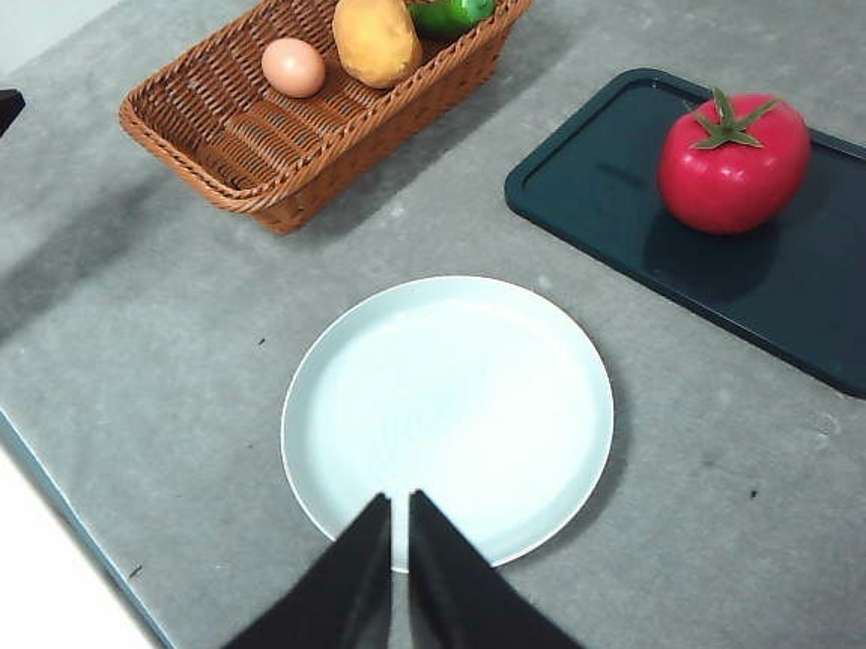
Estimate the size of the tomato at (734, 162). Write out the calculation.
True span: about 7.9 cm
Edge pixels: (726, 233), (742, 94)
Apparent span = sqrt((742 - 726)^2 + (233 - 94)^2) = 140 px
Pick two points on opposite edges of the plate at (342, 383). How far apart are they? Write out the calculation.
True span: about 18.6 cm
Edge pixels: (289, 389), (611, 441)
Apparent span = sqrt((611 - 289)^2 + (441 - 389)^2) = 326 px
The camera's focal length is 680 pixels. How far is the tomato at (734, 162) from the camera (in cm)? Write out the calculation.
Distance = focal length * true span / apparent span = 680 * 7.9 / 140 = 38.4 cm
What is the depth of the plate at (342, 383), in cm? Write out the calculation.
Distance = focal length * true span / apparent span = 680 * 18.6 / 326 = 38.8 cm
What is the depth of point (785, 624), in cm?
30.5
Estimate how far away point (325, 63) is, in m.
0.592
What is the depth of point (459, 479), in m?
0.371
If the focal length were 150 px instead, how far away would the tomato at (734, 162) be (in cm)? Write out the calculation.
Distance = focal length * true span / apparent span = 150 * 7.9 / 140 = 8.5 cm
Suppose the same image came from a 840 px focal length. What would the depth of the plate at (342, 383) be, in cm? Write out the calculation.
Distance = focal length * true span / apparent span = 840 * 18.6 / 326 = 47.9 cm
